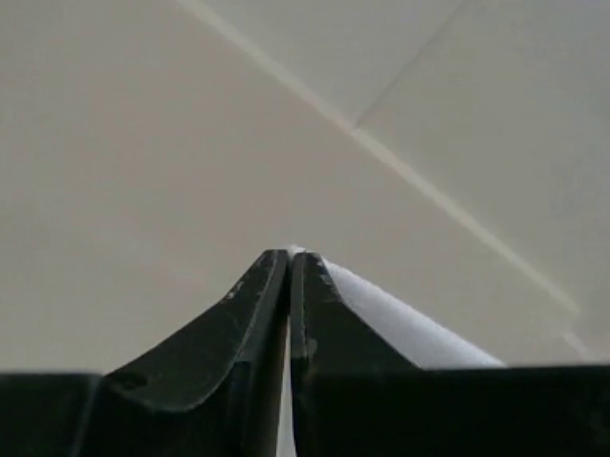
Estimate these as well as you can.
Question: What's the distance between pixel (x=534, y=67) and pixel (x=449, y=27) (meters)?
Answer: Straight line: 0.110 m.

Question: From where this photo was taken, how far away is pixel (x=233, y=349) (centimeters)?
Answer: Depth: 8.9 cm.

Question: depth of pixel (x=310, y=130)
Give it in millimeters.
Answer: Its depth is about 631 mm.

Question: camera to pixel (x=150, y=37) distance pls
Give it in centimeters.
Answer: Looks like 53.1 cm.

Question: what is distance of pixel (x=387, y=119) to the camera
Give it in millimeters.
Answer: That's 660 mm.

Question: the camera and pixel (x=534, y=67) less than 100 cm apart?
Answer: Yep.

